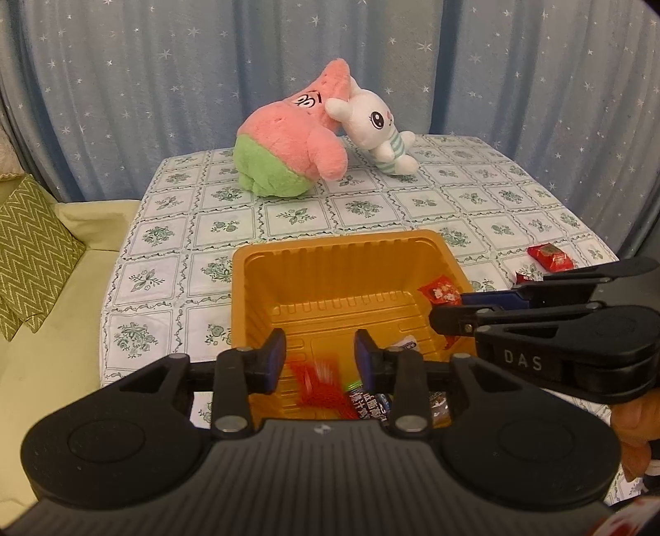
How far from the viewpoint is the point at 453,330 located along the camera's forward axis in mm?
173

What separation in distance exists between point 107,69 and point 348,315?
908 millimetres

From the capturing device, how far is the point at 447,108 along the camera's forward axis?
27.41 inches

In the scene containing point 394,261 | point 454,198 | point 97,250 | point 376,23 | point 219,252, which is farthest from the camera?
point 97,250

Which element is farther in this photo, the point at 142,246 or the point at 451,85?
the point at 451,85

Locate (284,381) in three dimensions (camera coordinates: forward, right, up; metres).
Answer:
(0.256, -0.033, -0.106)

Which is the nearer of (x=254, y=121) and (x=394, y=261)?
(x=394, y=261)

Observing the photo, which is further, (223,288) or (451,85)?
(451,85)

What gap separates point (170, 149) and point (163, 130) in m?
0.064

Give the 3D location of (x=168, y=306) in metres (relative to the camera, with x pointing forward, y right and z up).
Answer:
(0.306, -0.168, -0.049)

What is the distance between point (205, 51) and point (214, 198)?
0.448 m

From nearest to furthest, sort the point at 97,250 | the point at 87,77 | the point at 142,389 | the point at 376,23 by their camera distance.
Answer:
1. the point at 142,389
2. the point at 376,23
3. the point at 87,77
4. the point at 97,250

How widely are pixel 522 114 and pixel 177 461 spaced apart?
3.281 feet

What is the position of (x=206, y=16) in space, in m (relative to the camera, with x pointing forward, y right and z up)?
(0.520, -0.274, 0.582)

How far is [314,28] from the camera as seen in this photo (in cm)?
55.7

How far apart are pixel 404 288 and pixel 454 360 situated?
9.79 inches

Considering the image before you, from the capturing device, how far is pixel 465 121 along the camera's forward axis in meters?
0.707

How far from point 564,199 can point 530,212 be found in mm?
568

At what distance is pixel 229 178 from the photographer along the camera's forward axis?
19.71 inches

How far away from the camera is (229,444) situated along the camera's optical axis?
0.174ft

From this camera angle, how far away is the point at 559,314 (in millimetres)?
102

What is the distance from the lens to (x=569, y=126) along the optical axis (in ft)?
2.059

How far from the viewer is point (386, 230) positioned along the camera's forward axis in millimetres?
403
